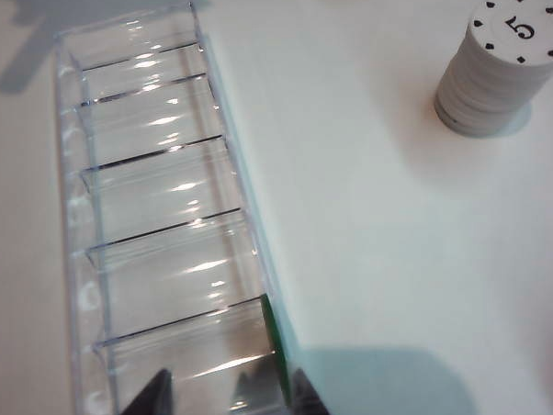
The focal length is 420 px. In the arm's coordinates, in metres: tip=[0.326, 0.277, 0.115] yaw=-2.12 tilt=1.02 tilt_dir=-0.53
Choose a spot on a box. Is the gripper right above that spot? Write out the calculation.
Box: pixel (148, 176)
Going straight down, the gripper lands at: (253, 389)
Error right in the image ≈ -0.058 m
Error up in the image ≈ 0.096 m
Image right, in the arm's axes = (cos(yaw), sin(yaw)) = (cos(-2.12), sin(-2.12)) = (-0.522, -0.853)
Image up, in the arm's axes = (-sin(yaw), cos(yaw)) = (0.853, -0.522)
Move = error right × image right + error up × image up = -0.058 × (-0.522, -0.853) + 0.096 × (0.853, -0.522) = (0.112, -0.001) m
Target = tip + move = (0.326, 0.277) + (0.112, -0.001) = (0.438, 0.276) m
Distance to move = √(0.112² + (-0.001)²) = 0.112 m
Lined up (within 0.02 m)? 0.112 ≥ 0.02, so no
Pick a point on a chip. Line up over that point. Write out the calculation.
Chip: pixel (276, 348)
Going straight down, the gripper lands at: (253, 389)
Error right in the image ≈ 0.008 m
Error up in the image ≈ 0.013 m
Image right, in the arm's axes = (cos(yaw), sin(yaw)) = (cos(-2.12), sin(-2.12)) = (-0.522, -0.853)
Image up, in the arm's axes = (-sin(yaw), cos(yaw)) = (0.853, -0.522)
Move = error right × image right + error up × image up = 0.008 × (-0.522, -0.853) + 0.013 × (0.853, -0.522) = (0.007, -0.014) m
Target = tip + move = (0.326, 0.277) + (0.007, -0.014) = (0.333, 0.263) m
Distance to move = √(0.007² + (-0.014)²) = 0.016 m
Already lined up (within 0.02 m)? 0.016 < 0.02, so yes
